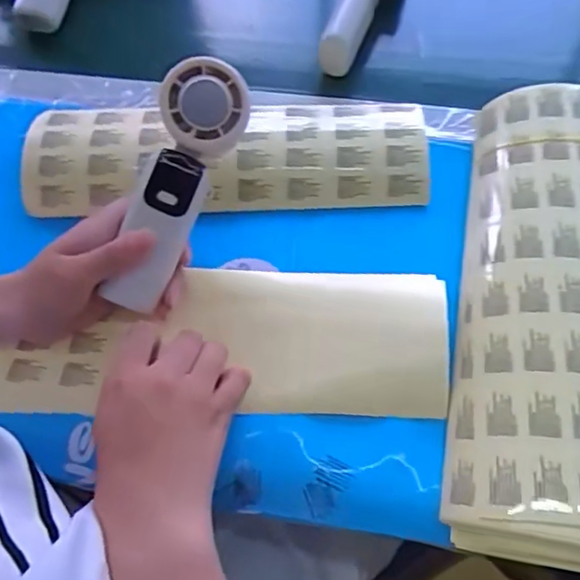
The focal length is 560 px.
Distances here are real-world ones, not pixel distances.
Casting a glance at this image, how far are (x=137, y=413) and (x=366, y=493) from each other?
0.493 feet

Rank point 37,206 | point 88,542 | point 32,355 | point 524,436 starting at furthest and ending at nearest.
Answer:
point 37,206 → point 32,355 → point 524,436 → point 88,542

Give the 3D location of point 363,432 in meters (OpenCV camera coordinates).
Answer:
(0.047, 0.091, 0.362)

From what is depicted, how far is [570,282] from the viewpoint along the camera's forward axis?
351 millimetres

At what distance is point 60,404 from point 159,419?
4.78 inches

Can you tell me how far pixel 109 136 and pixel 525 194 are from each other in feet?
1.020

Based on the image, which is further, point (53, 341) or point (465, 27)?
point (465, 27)

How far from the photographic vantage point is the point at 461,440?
34.1cm

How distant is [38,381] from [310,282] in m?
0.202

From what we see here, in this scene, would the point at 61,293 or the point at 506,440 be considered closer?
the point at 506,440

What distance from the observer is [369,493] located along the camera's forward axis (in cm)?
35.1

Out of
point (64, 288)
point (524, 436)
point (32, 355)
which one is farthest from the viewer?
point (32, 355)

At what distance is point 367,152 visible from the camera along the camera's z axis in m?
0.428

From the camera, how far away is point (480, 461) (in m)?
0.327

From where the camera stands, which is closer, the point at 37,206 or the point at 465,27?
the point at 37,206

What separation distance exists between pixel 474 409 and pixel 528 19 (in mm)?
1313

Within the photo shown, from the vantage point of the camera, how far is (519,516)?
304 millimetres

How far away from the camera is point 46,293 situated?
0.357 metres

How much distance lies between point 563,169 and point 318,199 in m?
0.172

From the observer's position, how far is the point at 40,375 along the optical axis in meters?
0.391

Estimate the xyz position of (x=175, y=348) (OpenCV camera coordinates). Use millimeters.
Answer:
(-70, 36, 345)

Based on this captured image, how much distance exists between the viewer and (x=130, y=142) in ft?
1.441

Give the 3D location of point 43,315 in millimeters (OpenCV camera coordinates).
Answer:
(-162, 17, 373)
